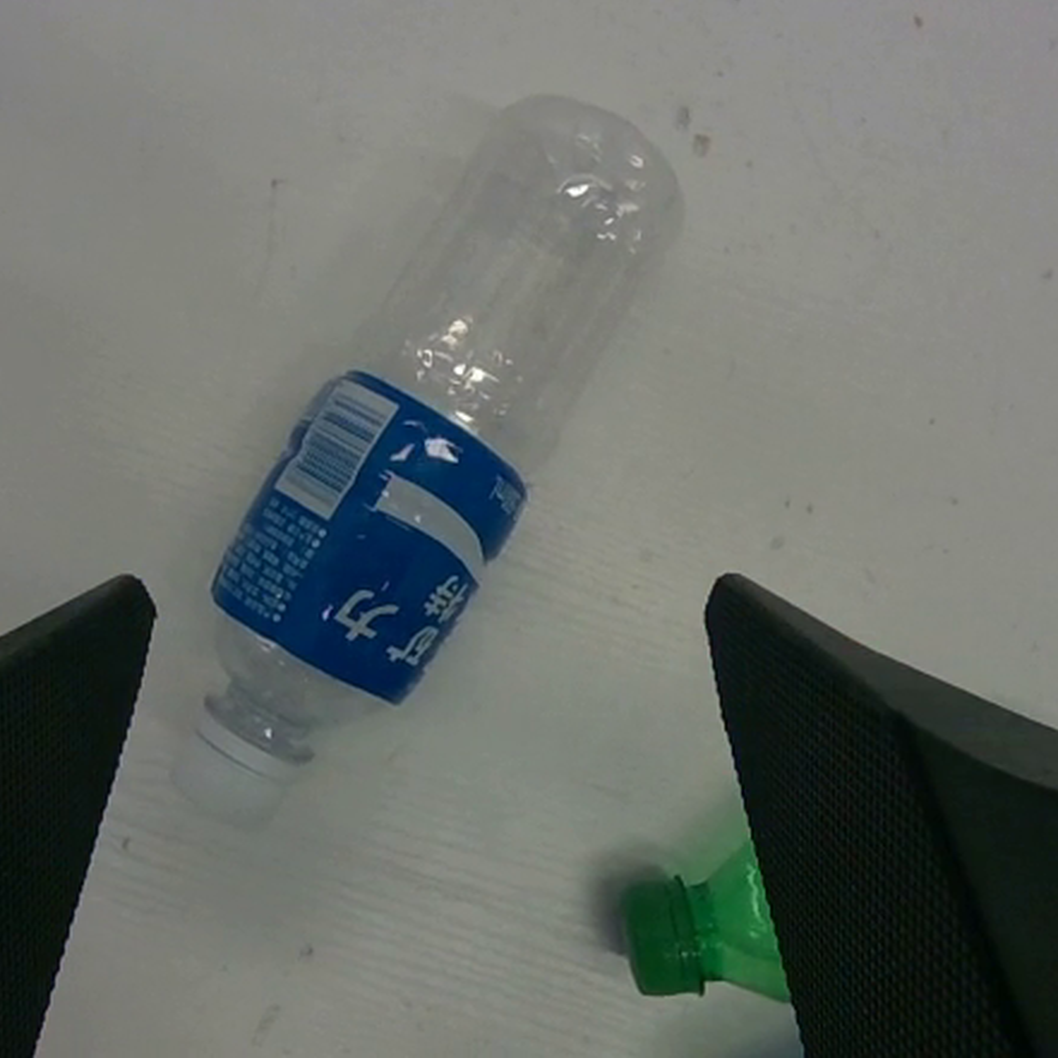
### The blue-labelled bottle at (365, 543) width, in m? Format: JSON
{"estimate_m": 0.060}

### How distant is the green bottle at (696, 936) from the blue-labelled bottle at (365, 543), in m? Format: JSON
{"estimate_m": 0.149}

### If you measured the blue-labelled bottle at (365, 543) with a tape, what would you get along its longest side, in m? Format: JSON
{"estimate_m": 0.224}

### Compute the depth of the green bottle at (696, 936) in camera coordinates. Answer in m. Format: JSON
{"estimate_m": 0.263}

